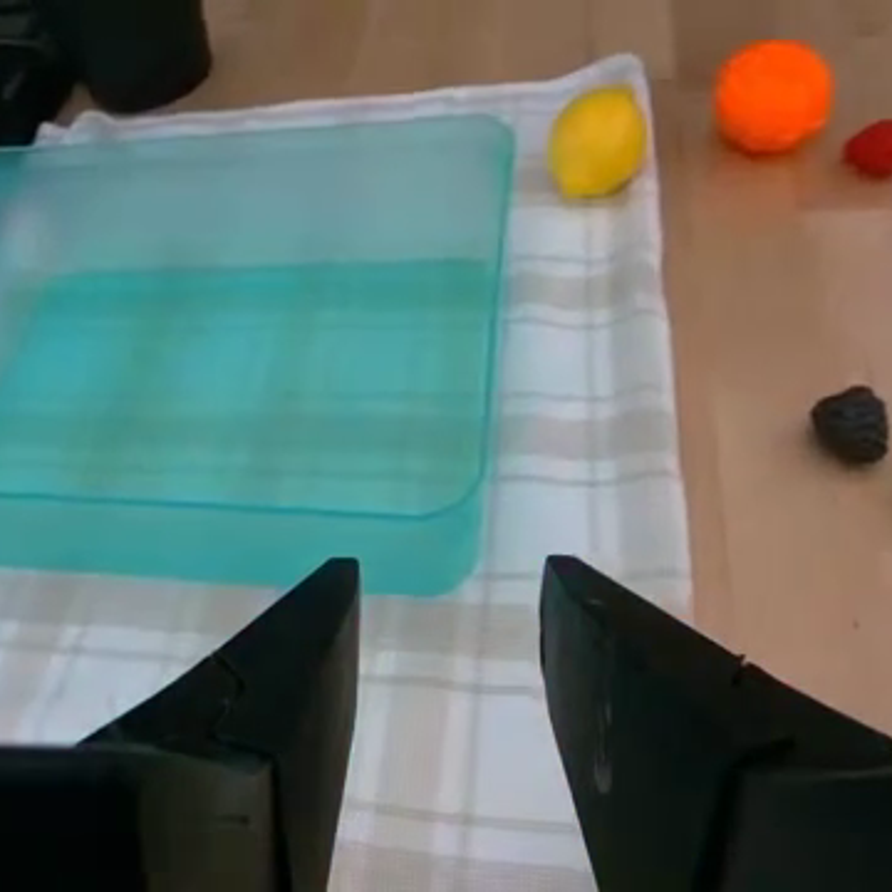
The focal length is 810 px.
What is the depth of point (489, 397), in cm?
24.6
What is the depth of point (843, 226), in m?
0.35
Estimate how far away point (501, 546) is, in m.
0.28
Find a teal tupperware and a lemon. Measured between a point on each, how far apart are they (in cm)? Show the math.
Teal tupperware: at (152, 382), depth ≈ 35.7 cm
Lemon: at (598, 132), depth ≈ 35.3 cm
Gap in the image plane ≈ 22.6 cm
Depth gap = 35.7 − 35.3 = 0.4 cm
Total distance = √(gap in the image plane² + depth gap²) = √(22.6² + 0.4²) = 22.6 cm
